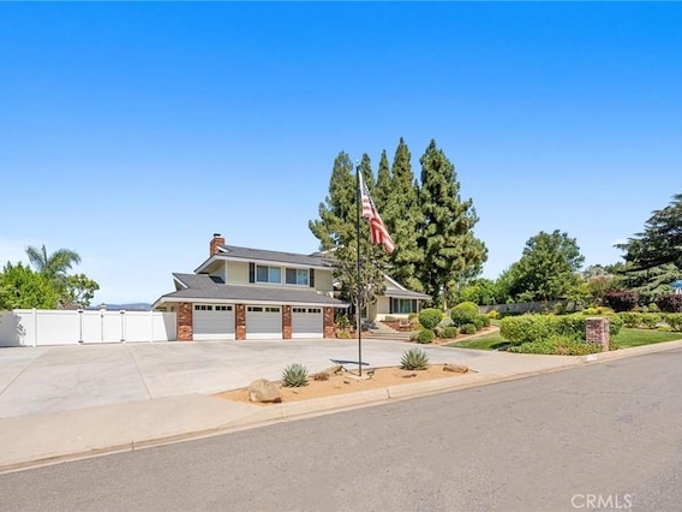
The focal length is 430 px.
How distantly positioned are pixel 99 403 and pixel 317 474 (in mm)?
6234

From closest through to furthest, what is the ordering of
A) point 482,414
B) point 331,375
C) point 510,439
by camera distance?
point 510,439 → point 482,414 → point 331,375

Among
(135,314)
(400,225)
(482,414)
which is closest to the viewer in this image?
(482,414)

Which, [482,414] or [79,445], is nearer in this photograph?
[79,445]

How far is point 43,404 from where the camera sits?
9.06 metres

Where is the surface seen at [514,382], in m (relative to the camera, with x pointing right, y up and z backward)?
(4.69, -3.42, -11.47)

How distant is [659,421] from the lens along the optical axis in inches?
276

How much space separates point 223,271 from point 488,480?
26.4m

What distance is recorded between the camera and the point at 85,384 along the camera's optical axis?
37.2ft

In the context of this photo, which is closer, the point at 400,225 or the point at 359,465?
the point at 359,465

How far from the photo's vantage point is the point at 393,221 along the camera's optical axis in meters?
40.3

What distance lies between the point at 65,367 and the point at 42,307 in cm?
1668

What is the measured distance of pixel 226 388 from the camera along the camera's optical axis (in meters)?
10.4

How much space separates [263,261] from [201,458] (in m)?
24.3

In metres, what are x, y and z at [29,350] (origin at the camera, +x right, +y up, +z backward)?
(-14.32, -4.34, -20.11)

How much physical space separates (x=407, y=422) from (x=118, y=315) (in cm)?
2201

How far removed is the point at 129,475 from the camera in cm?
535

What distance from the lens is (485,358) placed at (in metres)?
15.8

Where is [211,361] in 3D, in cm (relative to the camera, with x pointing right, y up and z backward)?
(-466, -380, -1566)

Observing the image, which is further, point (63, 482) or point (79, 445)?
point (79, 445)

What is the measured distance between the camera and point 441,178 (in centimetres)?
4024

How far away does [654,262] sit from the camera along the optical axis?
1719 inches

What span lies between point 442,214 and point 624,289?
20.7 metres
